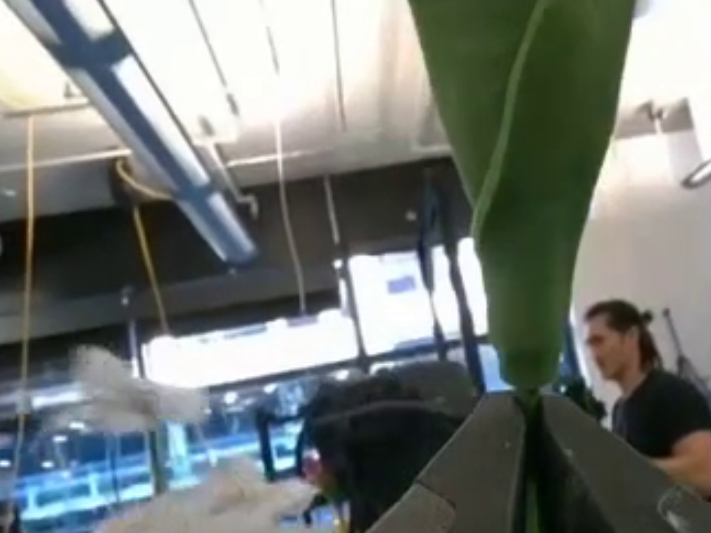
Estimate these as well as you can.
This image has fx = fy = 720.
Which is more close to camera, pixel (298, 232) or the green stem located at (527, 102)?
The green stem located at (527, 102).
Relative to the camera, is pixel (157, 139) farther off than pixel (214, 14)? Yes or no?
No.
Please compute the straight-line distance between the green stem located at (527, 102) and pixel (89, 291).
Approx. 4.96 m.
